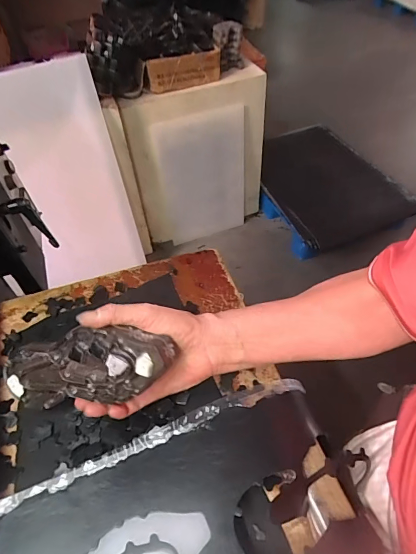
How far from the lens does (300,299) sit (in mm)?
398

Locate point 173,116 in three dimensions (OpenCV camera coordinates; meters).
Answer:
(-0.135, -0.636, 1.467)

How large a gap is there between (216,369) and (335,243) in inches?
54.95

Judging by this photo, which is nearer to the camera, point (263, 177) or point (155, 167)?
point (155, 167)

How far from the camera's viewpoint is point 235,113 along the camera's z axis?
1.505m

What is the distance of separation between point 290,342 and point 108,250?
139.2 centimetres

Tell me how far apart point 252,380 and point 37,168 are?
128.2 centimetres

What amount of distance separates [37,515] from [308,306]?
0.326 meters

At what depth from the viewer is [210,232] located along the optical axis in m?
1.900

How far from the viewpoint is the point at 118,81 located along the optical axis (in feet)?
4.441

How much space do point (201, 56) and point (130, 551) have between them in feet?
4.973

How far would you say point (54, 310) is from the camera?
1.717 ft

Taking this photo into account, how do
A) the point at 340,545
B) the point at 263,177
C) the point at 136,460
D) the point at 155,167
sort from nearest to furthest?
1. the point at 340,545
2. the point at 136,460
3. the point at 155,167
4. the point at 263,177

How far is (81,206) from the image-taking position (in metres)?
1.533

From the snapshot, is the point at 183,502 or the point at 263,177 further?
the point at 263,177

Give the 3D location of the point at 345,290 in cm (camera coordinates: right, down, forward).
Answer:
(14.5, 1.4, 39.3)

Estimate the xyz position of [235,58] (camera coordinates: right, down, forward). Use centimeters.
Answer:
(11.1, -88.6, 150.2)

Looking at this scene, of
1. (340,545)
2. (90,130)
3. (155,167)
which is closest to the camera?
(340,545)

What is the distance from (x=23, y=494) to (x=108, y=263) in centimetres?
135.0

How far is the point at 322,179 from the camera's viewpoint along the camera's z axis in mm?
1729

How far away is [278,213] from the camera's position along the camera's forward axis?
1.825 m

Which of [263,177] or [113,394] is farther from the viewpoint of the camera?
[263,177]

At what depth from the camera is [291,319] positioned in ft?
1.244
